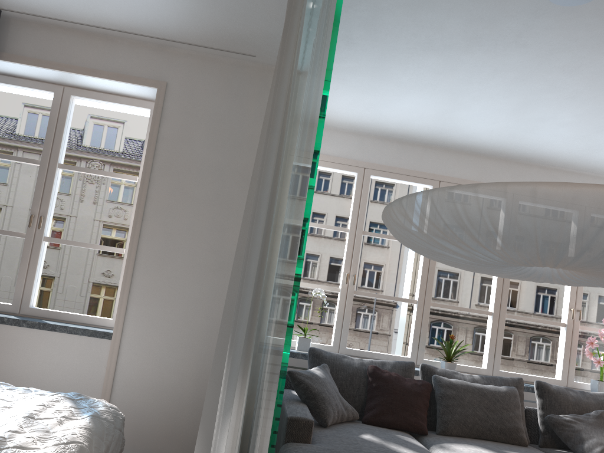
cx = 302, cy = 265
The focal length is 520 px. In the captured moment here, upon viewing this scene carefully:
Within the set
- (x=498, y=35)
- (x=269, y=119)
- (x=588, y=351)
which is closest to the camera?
(x=269, y=119)

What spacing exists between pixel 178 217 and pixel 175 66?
3.46ft

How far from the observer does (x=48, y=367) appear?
3.37 m

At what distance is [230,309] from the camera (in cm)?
176

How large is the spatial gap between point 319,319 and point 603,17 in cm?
5761

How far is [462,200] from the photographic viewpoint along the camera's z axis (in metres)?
1.79

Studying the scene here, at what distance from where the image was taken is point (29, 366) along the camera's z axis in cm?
336

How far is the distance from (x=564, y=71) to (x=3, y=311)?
3949 millimetres

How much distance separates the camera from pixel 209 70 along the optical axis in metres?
3.61

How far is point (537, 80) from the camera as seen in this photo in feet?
10.8

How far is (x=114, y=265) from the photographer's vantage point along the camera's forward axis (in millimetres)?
60941

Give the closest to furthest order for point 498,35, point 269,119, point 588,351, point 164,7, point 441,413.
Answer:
point 269,119
point 498,35
point 164,7
point 441,413
point 588,351

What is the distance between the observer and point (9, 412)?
84.3 inches

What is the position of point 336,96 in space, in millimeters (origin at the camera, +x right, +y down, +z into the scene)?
(263, -1289, 3972)

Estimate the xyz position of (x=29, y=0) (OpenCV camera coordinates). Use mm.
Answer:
(-1697, -1651, 3244)

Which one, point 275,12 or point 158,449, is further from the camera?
point 158,449

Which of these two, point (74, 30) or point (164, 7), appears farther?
point (74, 30)

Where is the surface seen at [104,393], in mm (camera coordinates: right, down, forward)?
(-1276, 824, 3373)

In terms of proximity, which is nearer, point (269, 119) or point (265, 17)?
point (269, 119)

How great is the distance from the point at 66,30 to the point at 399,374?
335 cm

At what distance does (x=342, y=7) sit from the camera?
2.83 m

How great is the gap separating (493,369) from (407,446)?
184 cm

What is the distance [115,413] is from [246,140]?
6.40 ft
